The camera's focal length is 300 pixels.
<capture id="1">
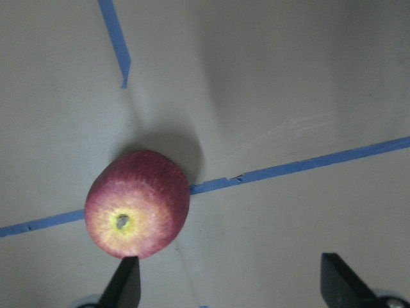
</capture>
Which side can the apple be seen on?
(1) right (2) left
(2)
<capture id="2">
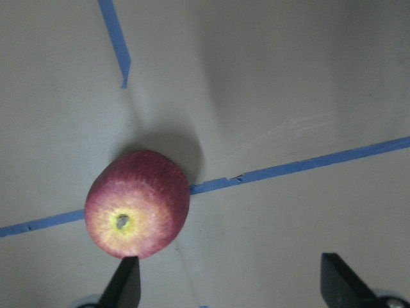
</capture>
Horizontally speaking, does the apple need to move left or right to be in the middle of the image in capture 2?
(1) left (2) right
(2)
